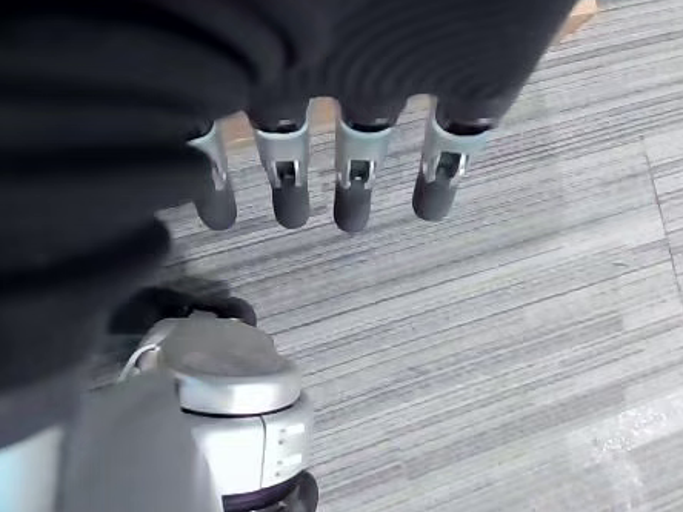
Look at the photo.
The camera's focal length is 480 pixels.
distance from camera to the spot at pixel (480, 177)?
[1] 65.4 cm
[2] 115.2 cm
1
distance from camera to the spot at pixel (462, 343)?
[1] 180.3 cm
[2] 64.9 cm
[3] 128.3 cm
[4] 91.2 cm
2
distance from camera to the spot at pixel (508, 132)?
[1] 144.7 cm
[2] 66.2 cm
2
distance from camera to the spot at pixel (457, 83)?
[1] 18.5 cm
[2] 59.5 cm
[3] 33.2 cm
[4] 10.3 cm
4
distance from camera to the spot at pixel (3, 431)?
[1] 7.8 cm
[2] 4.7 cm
1
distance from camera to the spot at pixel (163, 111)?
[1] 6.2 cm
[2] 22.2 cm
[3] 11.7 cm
1
